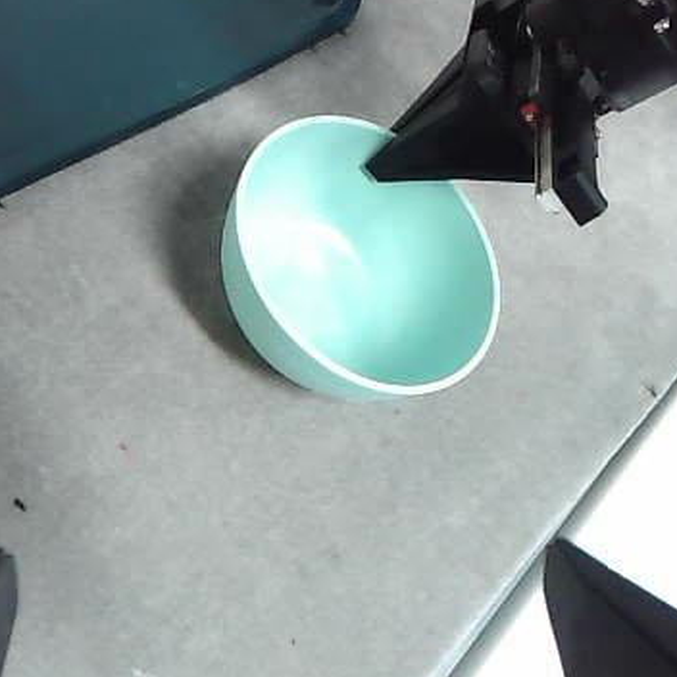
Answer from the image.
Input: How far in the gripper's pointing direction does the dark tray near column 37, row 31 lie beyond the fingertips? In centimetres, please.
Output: 30.5
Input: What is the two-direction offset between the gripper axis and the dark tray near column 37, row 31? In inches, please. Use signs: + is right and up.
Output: -4.3, 2.8
